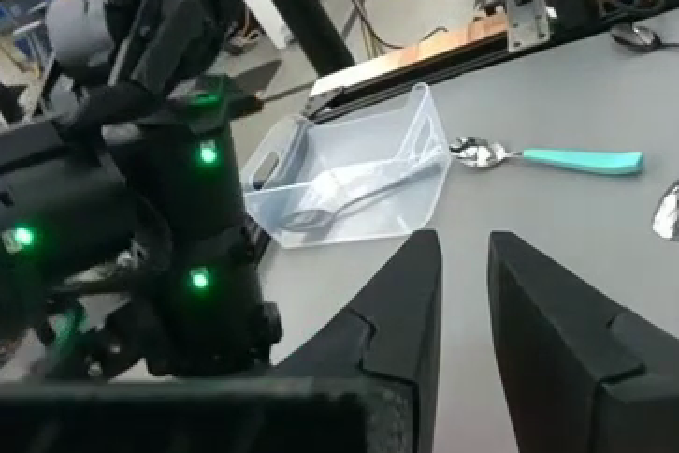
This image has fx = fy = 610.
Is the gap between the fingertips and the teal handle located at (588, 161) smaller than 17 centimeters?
No
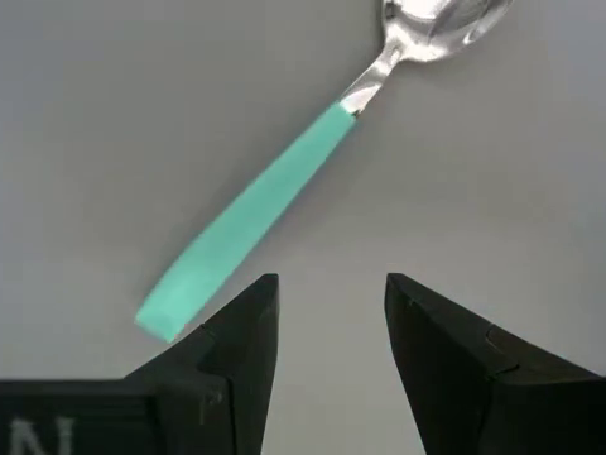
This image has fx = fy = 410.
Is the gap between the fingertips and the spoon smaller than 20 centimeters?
Yes
